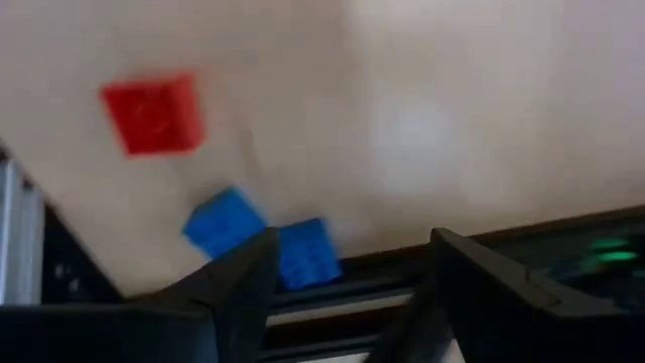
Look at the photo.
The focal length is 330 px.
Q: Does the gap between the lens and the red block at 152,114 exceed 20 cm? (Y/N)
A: N.
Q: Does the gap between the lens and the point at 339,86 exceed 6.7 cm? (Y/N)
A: Y.
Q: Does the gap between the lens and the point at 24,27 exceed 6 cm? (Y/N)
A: Y.
